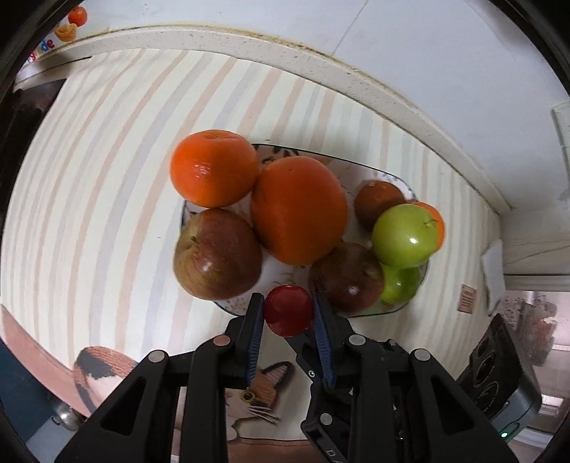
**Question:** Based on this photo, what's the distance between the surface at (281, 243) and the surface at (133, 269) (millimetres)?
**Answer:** Roughly 154 millimetres.

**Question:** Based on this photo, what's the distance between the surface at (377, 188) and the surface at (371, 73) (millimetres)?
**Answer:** Roughly 177 millimetres.

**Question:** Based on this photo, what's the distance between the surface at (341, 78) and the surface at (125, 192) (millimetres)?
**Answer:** Roughly 300 millimetres.

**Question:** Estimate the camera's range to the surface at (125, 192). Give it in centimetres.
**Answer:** Depth: 18.0 centimetres.

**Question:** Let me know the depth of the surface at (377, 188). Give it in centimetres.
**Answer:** I'd say 19.4 centimetres.

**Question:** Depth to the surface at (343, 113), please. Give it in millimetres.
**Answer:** Roughly 252 millimetres.

